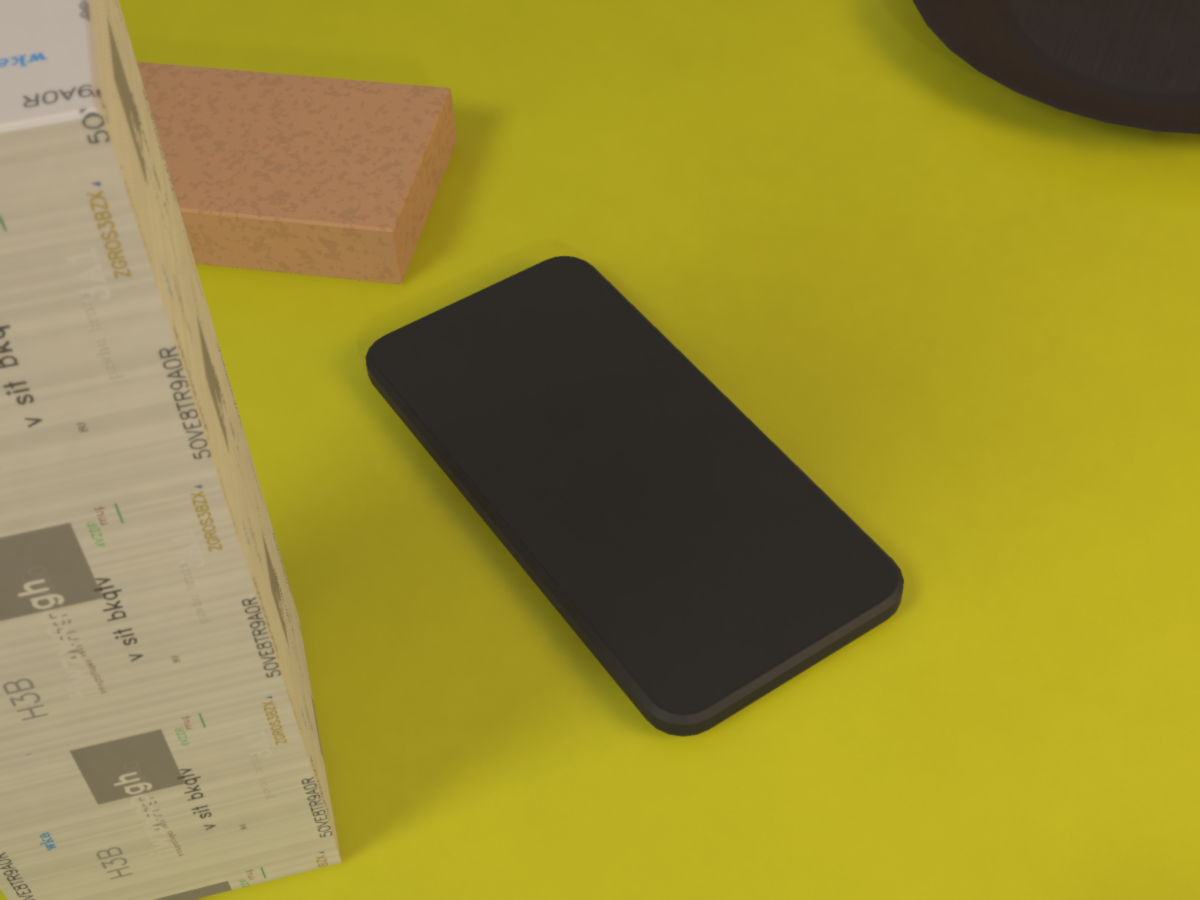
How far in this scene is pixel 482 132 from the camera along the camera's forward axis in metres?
0.524

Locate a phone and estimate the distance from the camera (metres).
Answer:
(634,493), 0.409 metres

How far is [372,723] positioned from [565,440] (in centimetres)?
9.2

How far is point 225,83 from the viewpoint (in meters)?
0.509

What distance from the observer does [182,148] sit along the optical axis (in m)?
0.487

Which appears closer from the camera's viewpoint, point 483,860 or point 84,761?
point 84,761

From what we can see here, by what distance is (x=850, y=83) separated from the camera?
1.756 feet

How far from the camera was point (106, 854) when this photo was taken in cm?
32.5

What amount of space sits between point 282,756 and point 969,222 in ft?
0.908

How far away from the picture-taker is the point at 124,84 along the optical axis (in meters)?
0.242

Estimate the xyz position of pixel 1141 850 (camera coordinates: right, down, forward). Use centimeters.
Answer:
(11.8, 8.7, 34.8)

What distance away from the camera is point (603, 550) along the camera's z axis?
39.7 cm

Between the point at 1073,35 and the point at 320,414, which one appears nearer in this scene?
the point at 320,414

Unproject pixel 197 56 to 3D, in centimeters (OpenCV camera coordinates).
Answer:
(-14.0, -13.7, 55.7)

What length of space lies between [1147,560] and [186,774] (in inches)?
9.33

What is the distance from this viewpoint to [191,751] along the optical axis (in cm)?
30.6

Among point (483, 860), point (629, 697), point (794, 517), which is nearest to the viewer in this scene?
point (483, 860)

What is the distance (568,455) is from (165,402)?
187mm
